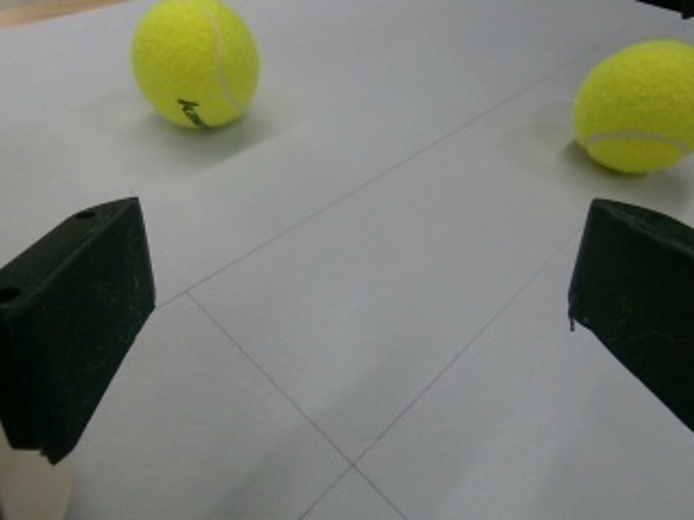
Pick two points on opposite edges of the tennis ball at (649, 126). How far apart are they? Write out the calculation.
Physical size ≈ 6.4 cm
Edges: (649, 42), (649, 172)
Size in the image = 172 - 42 = 130 px
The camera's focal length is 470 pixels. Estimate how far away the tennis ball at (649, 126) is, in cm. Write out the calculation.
Distance = focal length * physical size / size in the image = 470 * 6.4 / 130 = 23.1 cm
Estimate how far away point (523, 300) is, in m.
0.195
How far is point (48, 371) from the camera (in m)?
0.064
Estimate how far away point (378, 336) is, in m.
0.176
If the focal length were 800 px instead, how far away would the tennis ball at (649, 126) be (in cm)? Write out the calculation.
Distance = focal length * physical size / size in the image = 800 * 6.4 / 130 = 39.4 cm
